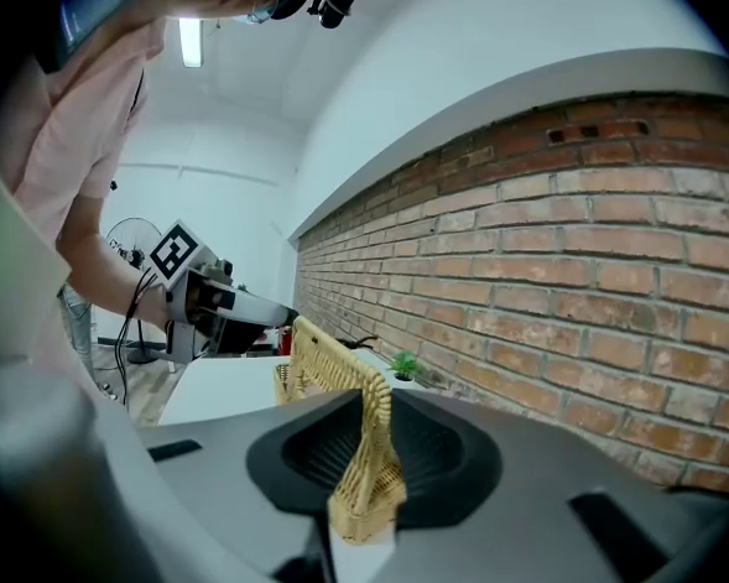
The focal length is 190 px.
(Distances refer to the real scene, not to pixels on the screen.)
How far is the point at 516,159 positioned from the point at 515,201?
0.106 m

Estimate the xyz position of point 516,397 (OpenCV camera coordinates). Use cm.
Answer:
(29.0, 20.5, 26.2)

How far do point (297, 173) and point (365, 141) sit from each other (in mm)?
1924

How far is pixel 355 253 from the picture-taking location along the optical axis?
875mm

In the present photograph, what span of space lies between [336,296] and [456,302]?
723mm

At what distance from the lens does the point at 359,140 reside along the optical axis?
634 millimetres

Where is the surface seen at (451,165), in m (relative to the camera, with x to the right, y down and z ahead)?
(0.239, -0.360, 0.439)

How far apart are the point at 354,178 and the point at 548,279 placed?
2.340 feet

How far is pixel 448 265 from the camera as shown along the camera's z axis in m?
0.439

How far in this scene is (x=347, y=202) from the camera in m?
1.025

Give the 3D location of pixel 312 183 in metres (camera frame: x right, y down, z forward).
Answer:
(-0.378, -0.771, 1.222)

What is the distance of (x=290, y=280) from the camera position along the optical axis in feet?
7.026

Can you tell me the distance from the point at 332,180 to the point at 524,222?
2.789ft

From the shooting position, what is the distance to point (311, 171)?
1.356 meters

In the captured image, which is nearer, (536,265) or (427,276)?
(536,265)

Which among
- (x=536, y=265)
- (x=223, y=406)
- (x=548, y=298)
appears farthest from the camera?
(x=223, y=406)

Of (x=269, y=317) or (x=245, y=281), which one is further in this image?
(x=245, y=281)

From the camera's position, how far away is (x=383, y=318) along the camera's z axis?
65.2 centimetres

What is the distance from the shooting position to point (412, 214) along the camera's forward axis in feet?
1.856

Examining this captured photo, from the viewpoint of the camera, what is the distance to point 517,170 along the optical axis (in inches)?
11.26

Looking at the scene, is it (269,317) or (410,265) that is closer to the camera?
(269,317)

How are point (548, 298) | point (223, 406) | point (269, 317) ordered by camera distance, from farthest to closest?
point (223, 406)
point (548, 298)
point (269, 317)

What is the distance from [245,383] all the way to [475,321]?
1.844 ft
